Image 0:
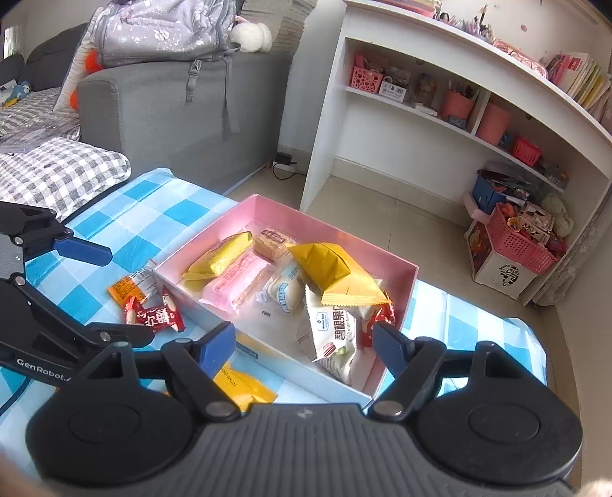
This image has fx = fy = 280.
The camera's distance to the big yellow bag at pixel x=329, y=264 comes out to 29.2 centimetres.
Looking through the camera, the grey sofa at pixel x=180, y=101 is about 52.4 centimetres away.
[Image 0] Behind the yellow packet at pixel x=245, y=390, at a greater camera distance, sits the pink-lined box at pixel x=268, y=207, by 19.1 centimetres.
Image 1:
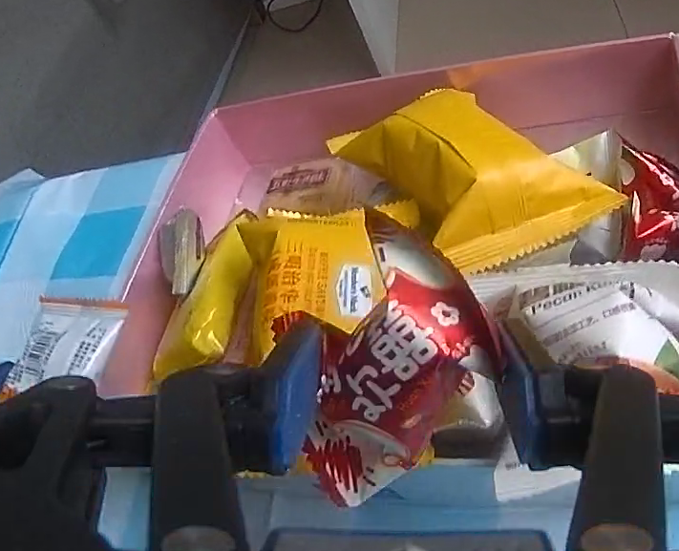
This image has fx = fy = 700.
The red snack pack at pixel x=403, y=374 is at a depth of 13.7 centimetres.
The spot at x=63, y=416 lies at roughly 8.6 centimetres from the camera.
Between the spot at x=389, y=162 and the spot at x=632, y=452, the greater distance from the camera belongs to the spot at x=389, y=162.
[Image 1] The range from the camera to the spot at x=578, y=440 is 9.8 centimetres.
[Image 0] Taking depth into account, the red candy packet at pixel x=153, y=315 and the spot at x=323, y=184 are 105.9 centimetres apart.
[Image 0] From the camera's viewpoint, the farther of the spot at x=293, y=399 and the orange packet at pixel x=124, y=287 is the orange packet at pixel x=124, y=287.
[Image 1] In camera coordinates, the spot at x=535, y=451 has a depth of 10.1 centimetres.
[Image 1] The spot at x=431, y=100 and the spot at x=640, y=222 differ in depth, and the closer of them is the spot at x=640, y=222.
